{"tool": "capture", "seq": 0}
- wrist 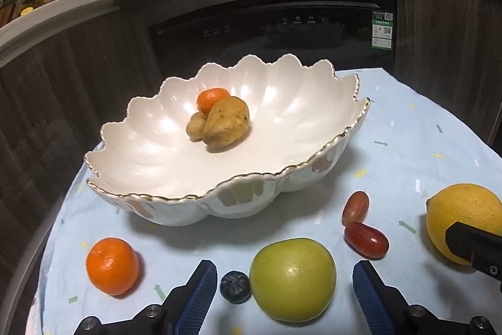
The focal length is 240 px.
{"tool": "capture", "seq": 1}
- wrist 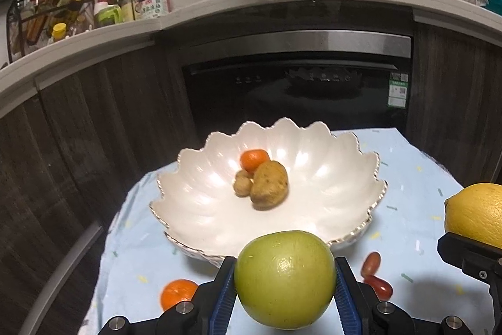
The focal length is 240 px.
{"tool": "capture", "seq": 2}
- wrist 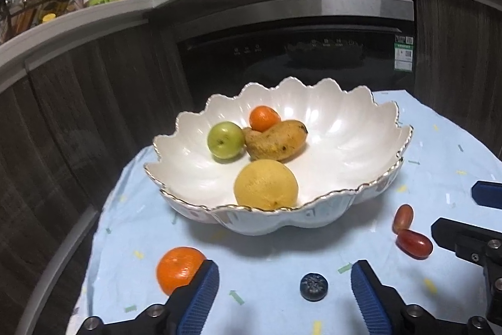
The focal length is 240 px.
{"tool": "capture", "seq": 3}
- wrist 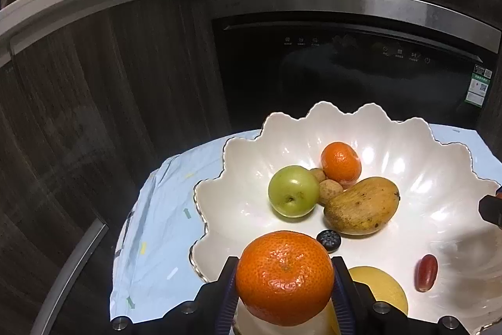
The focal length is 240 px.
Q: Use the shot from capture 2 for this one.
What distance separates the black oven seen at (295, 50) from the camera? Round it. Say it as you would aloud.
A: forty-seven centimetres
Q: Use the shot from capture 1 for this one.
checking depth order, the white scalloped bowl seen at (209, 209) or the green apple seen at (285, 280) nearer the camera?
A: the green apple
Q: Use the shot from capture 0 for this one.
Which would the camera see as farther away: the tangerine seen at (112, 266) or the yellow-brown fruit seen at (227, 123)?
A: the yellow-brown fruit
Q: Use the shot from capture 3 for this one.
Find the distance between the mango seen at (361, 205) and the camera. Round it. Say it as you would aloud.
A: twenty centimetres
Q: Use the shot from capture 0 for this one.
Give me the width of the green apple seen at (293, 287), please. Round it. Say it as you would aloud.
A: four centimetres
